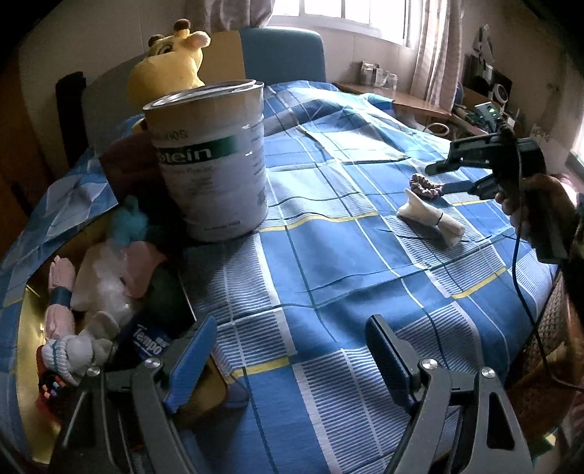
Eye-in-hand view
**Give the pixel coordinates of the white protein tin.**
215,156

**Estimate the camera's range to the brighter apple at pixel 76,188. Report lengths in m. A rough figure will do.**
brighter apple not found

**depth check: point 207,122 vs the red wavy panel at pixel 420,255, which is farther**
red wavy panel not found

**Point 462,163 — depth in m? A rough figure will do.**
0.21 m

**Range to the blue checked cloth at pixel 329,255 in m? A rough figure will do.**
0.24 m

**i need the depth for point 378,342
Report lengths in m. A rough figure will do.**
0.09 m

